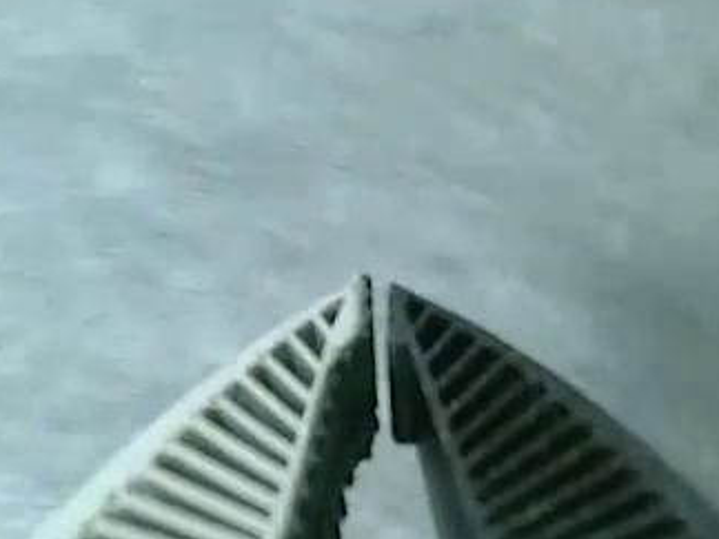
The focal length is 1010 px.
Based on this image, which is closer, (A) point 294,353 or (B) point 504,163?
(A) point 294,353

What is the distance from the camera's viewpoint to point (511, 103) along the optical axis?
17.6 cm

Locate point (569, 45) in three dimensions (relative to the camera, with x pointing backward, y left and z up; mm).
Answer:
(-176, -37, 40)

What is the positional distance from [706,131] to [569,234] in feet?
0.101

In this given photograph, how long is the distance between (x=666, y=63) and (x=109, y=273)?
0.105 metres

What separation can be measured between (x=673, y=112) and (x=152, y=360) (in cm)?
10.1

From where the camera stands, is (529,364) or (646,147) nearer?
(529,364)

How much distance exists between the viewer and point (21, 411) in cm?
18.3

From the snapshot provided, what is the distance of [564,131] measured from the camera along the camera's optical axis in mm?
175

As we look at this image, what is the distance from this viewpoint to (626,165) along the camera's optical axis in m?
0.174

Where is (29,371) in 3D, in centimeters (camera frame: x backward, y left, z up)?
(-18.3, 5.6, -1.7)

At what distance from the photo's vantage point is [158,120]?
0.182m

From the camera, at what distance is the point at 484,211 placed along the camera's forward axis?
0.176 m

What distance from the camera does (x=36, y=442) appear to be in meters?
0.182

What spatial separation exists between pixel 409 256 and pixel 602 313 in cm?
3.5

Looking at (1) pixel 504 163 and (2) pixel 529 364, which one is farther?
(1) pixel 504 163

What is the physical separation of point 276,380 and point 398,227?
0.226 feet

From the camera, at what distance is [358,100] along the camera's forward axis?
17.9cm

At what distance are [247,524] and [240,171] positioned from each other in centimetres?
9.6

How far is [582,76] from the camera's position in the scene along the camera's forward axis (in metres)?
0.175

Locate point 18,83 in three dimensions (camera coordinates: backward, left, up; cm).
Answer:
(-18.5, 6.0, 3.3)
